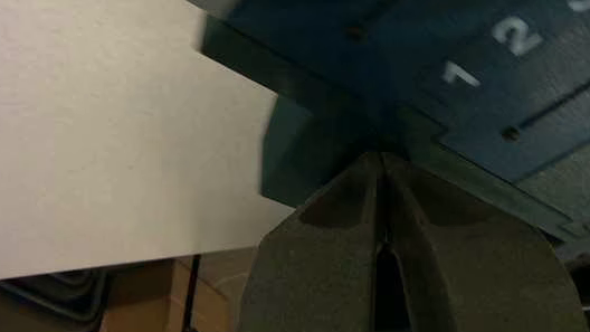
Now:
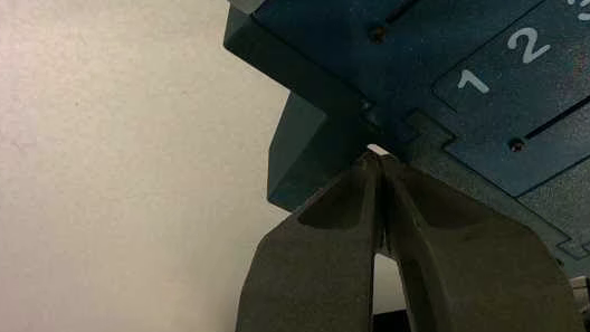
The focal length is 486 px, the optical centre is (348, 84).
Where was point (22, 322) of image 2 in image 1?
out of view
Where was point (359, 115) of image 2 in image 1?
moved
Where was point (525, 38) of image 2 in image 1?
moved
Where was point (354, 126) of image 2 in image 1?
moved
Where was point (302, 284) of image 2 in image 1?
on the gripper
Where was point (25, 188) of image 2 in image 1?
out of view
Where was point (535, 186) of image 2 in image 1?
moved
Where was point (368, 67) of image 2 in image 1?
moved
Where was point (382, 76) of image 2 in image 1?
moved
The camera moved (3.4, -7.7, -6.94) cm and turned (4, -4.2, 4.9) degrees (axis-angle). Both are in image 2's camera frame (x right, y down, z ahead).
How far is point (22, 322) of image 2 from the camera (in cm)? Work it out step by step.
Same point in image 1: out of view, so can't triangulate
Depth by eye ≈ 34.7 cm
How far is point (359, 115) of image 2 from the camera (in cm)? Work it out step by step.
Same point in image 1: it moved, so can't triangulate
Depth by eye ≈ 11.5 cm
